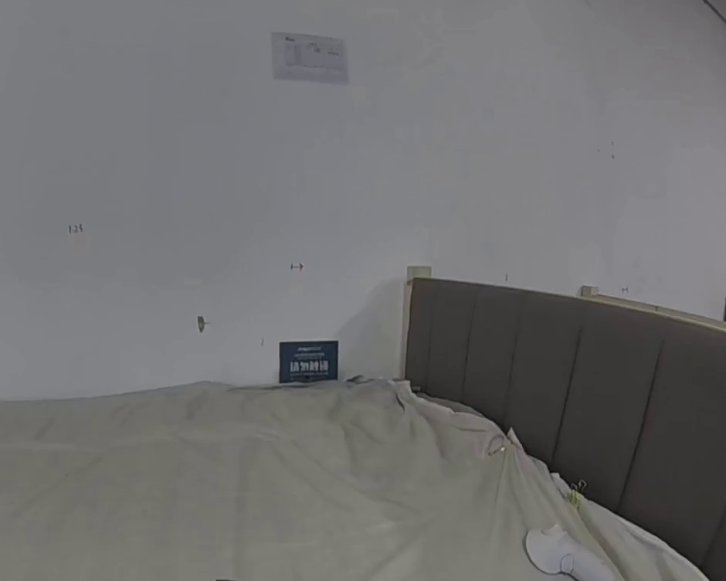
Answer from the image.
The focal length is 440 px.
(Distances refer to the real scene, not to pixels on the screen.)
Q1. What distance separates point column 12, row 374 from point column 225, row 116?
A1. 96.8 centimeters.

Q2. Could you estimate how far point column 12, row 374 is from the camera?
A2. 94.3 centimeters.

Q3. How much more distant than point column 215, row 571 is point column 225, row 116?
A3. 77.2 centimeters.

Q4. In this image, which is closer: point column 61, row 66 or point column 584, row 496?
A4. Point column 584, row 496.

